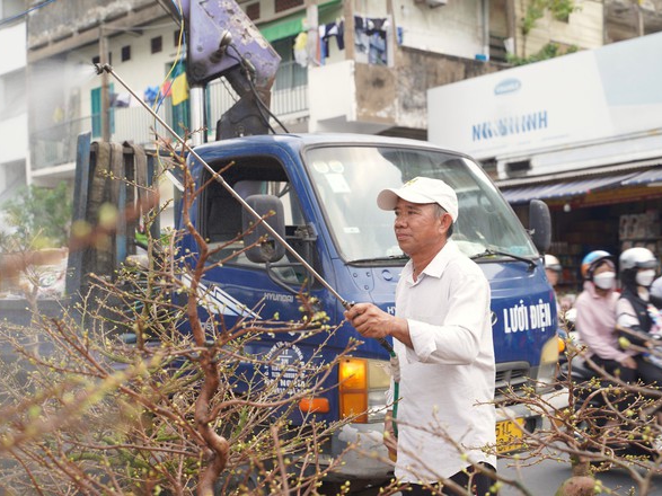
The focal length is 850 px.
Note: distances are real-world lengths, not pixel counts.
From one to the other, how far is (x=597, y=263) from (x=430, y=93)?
11.0 meters

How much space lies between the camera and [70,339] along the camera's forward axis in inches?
89.5

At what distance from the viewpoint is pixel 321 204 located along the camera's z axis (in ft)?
15.4

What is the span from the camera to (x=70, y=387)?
213cm

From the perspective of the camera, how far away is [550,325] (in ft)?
16.7

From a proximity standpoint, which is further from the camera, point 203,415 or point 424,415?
point 424,415

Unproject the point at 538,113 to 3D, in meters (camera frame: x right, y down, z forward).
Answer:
(3.56, -2.31, 14.57)

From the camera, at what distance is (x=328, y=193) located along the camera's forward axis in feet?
15.7

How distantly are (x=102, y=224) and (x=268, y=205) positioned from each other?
2.07m

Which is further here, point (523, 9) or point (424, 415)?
point (523, 9)

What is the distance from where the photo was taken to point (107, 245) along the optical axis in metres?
5.82

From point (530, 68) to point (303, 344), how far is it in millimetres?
11363

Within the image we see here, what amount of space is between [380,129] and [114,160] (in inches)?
469

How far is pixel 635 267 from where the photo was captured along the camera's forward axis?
6.33m

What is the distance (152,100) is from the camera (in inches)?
784

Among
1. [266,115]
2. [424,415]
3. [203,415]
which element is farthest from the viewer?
[266,115]

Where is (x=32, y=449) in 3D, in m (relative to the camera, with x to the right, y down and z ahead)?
(-0.93, 0.63, 2.66)

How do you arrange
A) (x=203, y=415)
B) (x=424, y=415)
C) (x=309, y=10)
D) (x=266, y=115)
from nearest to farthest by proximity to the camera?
(x=203, y=415) → (x=424, y=415) → (x=266, y=115) → (x=309, y=10)

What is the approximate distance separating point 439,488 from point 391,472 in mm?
2390

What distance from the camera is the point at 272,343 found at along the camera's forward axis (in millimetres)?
4638

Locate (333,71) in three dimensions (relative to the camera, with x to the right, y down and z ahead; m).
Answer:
(0.04, -3.43, 16.55)

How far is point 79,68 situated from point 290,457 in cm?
2249
